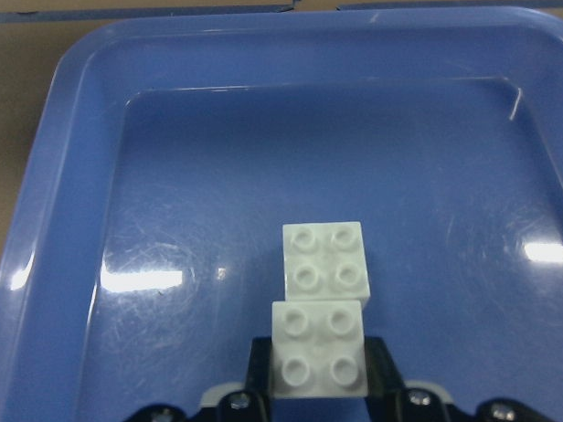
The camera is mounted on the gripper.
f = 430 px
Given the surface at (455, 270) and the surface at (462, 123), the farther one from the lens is the surface at (462, 123).
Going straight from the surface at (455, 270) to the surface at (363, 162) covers 6.8cm.
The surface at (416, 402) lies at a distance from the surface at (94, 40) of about 21.4cm.
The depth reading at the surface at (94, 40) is 21.4cm.
